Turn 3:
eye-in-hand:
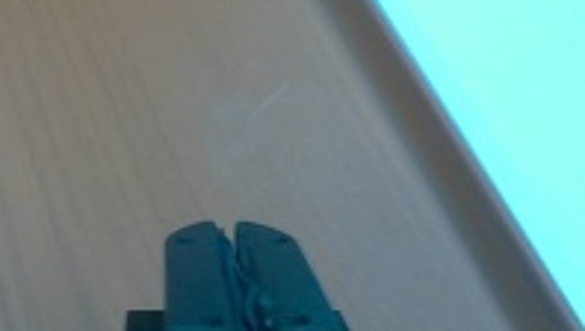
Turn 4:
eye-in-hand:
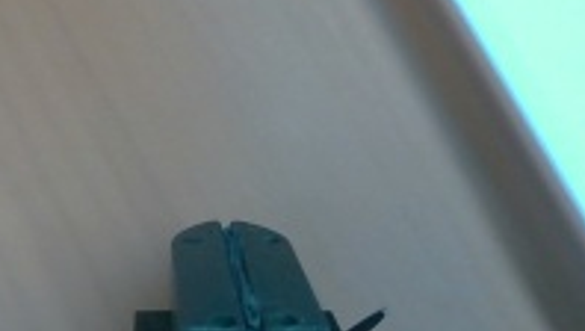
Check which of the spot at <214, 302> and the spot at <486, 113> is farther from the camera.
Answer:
The spot at <486, 113>.
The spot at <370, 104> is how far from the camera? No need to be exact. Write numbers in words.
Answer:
Thirteen centimetres.
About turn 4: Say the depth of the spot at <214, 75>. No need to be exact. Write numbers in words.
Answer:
Thirteen centimetres.
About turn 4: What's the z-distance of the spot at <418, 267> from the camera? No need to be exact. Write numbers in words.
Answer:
Twelve centimetres.
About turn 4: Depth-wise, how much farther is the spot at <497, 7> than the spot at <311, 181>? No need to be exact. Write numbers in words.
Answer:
Three centimetres.
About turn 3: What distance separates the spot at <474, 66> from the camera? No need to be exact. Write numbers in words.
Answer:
Twenty-one centimetres.
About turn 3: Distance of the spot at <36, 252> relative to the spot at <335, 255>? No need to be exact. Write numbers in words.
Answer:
Seven centimetres.
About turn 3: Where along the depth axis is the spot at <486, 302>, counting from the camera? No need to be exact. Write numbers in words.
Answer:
Seventeen centimetres.
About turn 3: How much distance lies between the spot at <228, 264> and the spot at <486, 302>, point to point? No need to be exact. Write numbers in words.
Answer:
Nine centimetres.
